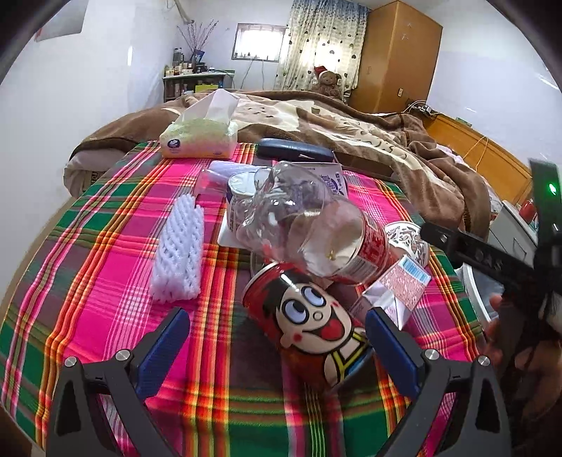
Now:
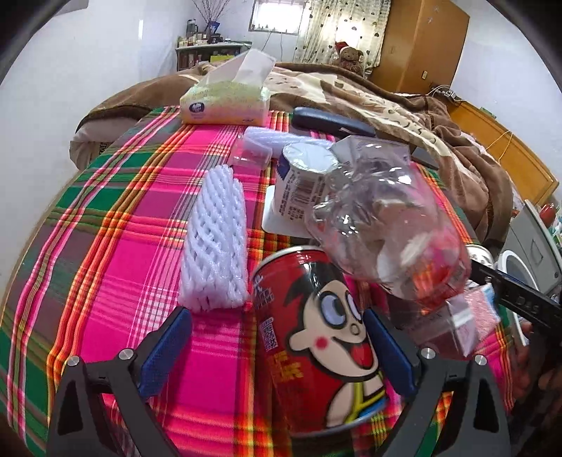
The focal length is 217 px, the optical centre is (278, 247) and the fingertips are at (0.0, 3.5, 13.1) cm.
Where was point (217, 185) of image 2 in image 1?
[181, 210]
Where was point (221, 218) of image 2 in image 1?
[182, 233]
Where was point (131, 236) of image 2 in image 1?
[118, 250]
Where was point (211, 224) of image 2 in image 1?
[174, 238]
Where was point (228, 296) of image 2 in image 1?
[184, 289]
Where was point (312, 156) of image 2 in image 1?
[251, 183]
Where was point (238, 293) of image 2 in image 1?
[191, 287]
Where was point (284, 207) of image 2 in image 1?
[232, 225]
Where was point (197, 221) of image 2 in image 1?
[165, 236]
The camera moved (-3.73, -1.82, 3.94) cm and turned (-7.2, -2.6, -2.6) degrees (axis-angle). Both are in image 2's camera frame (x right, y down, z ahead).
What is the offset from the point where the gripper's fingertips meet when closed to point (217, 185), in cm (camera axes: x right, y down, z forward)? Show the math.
In image 1: (181, 210)
Lens distortion: too large to triangulate
Estimated depth ≈ 14.7 cm
Right of the camera ≈ -4.4 cm
Down from the camera ≈ -4.5 cm
Offset = (right, down, depth) - fingertips = (-4.4, -4.5, 14.7) - (0.0, 3.5, 13.1) = (-4.4, -8.0, 1.6) cm
Between the fingers? no
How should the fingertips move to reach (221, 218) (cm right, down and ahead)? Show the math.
In image 1: (182, 233)
Lens distortion: too large to triangulate
Estimated depth ≈ 13.3 cm
Right of the camera = (x - centre x) · depth / focal length = (221 - 278) · 13.3 / 217 = -3.5 cm
Down from the camera = (y - centre y) · depth / focal length = (218 - 247) · 13.3 / 217 = -1.8 cm
Offset = (right, down, depth) - fingertips = (-3.5, -1.8, 13.3) - (0.0, 3.5, 13.1) = (-3.5, -5.3, 0.2) cm
Between the fingers? no
